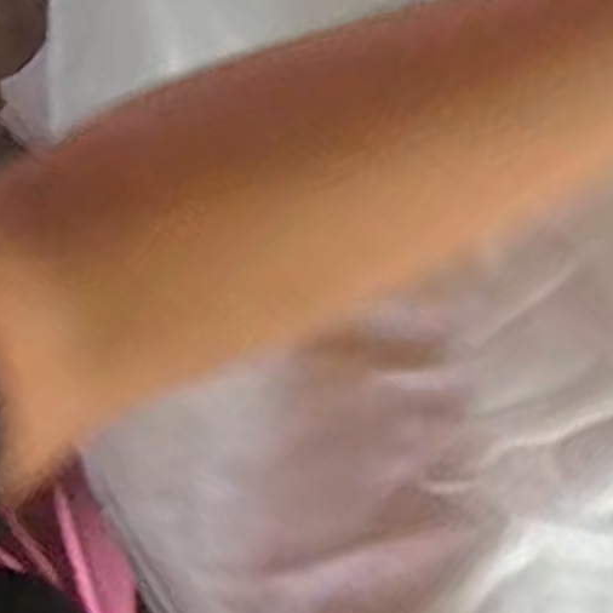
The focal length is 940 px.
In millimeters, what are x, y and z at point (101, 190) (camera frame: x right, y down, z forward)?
(-49, -28, 220)

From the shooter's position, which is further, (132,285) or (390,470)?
(390,470)

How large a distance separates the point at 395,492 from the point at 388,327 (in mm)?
66

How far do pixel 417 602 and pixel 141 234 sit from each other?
0.221 meters

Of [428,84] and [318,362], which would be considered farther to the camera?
[318,362]

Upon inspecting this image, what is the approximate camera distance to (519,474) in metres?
0.405

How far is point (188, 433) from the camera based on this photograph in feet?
1.241

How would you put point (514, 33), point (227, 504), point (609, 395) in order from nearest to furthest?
point (514, 33), point (227, 504), point (609, 395)

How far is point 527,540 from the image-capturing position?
1.305 ft

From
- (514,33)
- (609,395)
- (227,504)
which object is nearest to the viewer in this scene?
(514,33)

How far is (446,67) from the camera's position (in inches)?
9.08

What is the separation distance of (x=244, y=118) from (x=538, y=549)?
24.2 centimetres

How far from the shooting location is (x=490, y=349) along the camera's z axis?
0.417 metres

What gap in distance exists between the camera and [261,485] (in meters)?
0.383

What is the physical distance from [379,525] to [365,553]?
0.012 m

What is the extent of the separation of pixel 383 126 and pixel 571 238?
8.58 inches

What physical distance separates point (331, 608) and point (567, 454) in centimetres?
11.4

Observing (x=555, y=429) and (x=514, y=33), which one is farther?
(x=555, y=429)

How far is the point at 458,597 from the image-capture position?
0.391 m

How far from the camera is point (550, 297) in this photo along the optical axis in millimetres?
426

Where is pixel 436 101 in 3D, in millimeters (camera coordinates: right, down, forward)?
(31, -51, 235)

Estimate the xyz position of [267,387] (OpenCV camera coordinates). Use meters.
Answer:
(-0.017, 0.032, 0.391)

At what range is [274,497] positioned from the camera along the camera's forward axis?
15.09 inches
